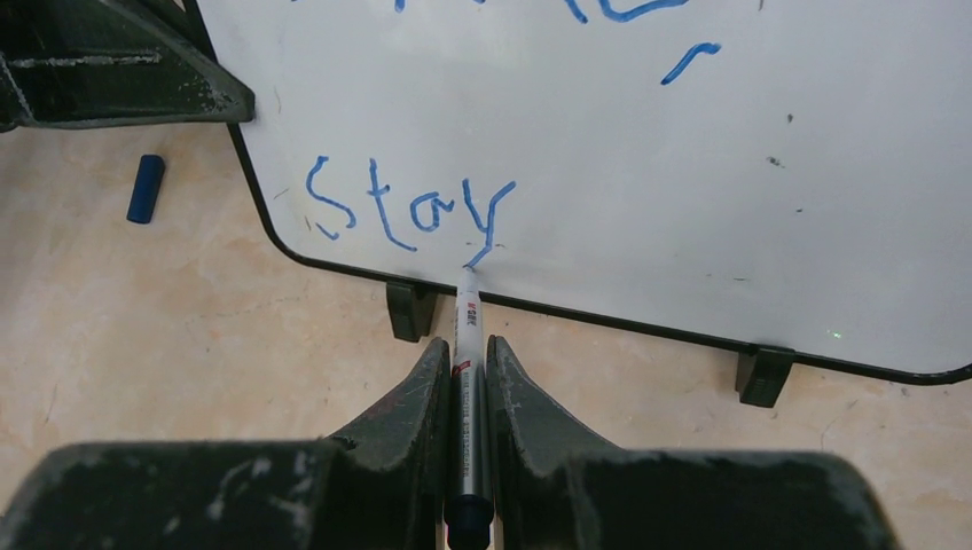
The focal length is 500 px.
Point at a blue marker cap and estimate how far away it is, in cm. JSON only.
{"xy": [150, 165], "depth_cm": 29.5}
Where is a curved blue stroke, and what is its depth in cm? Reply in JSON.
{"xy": [710, 48], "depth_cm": 14.5}
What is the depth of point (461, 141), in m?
0.19
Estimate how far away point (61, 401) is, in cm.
27.3
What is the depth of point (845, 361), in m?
0.20
